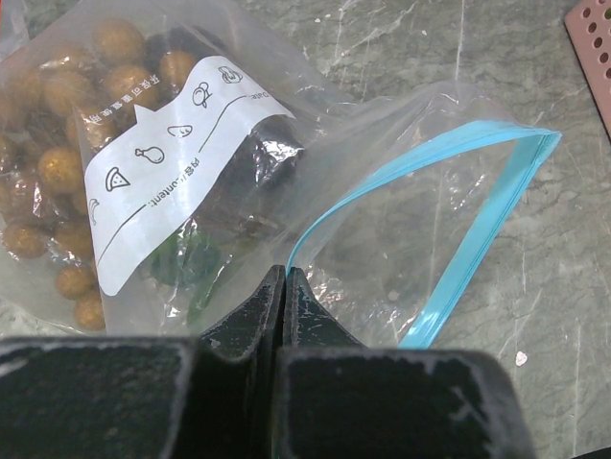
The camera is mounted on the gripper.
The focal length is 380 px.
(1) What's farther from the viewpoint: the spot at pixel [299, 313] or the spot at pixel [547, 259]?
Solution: I'd go with the spot at pixel [547, 259].
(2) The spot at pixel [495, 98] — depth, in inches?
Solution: The spot at pixel [495, 98] sits about 13 in away.
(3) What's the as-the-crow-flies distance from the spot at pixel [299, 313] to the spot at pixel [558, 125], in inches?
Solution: The distance is about 13 in.
